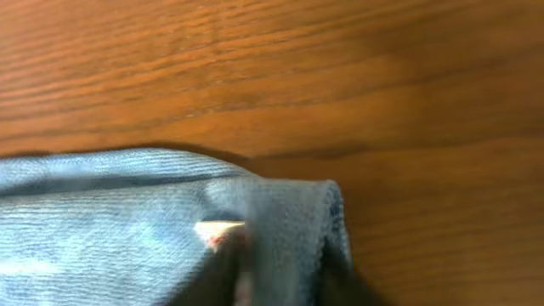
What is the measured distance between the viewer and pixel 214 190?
0.114 m

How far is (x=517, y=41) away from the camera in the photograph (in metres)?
0.113

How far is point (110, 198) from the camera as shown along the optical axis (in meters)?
0.124

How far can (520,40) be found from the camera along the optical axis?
0.371 ft

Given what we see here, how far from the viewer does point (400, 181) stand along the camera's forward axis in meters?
0.110

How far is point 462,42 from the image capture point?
0.117m

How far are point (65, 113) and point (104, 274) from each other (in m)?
0.094

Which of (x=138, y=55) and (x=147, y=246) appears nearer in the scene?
(x=147, y=246)

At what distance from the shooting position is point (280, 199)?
0.305ft

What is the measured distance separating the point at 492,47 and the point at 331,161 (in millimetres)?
83

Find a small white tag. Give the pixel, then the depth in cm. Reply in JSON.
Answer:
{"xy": [219, 229], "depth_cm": 10.8}

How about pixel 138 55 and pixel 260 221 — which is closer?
pixel 260 221

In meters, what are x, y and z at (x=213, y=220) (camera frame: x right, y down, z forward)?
(-0.022, 0.028, 0.110)

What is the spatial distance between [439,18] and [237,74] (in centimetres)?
9.5

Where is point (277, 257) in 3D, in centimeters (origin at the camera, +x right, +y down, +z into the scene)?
(0.2, 3.1, 8.2)

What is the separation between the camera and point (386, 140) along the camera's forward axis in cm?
11.5

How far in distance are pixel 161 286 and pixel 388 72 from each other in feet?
0.435

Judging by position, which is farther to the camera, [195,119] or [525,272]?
[195,119]
